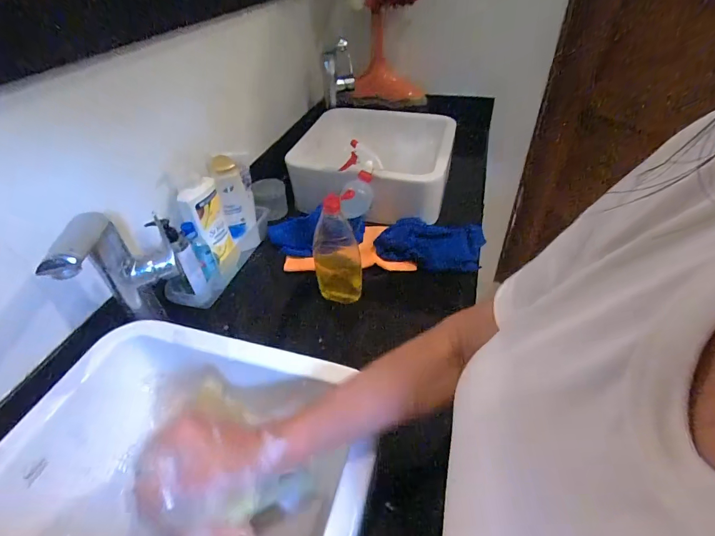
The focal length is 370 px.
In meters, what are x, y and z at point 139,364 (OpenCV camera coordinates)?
(-0.303, 0.135, 0.521)

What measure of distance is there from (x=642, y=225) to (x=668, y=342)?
6.9 centimetres

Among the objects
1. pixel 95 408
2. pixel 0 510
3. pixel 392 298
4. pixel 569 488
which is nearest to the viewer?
pixel 569 488

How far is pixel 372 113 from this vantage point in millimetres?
1093

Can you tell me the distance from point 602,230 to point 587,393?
0.11m

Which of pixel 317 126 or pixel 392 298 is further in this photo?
pixel 317 126

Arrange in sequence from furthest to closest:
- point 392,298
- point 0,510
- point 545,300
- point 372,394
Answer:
point 392,298 > point 0,510 > point 372,394 > point 545,300

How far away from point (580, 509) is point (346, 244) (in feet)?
1.83

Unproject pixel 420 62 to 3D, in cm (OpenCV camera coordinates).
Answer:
(19.2, -62.4, 113.3)

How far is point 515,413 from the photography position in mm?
225

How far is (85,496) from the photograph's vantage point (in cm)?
43.7

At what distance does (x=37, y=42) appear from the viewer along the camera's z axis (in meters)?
0.49

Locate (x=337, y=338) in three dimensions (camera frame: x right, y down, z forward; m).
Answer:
(-0.044, 0.154, 0.813)

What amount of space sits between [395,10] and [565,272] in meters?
0.97

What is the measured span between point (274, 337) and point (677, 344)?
710mm

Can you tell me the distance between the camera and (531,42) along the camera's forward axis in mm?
1140

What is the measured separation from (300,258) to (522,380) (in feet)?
2.10

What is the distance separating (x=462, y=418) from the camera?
0.27 meters

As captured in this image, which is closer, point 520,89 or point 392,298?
point 392,298

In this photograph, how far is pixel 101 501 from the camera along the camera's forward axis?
1.450 feet

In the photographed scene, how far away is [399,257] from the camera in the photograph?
0.81 meters

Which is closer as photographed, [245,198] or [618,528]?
[618,528]

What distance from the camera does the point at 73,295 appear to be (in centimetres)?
56.2
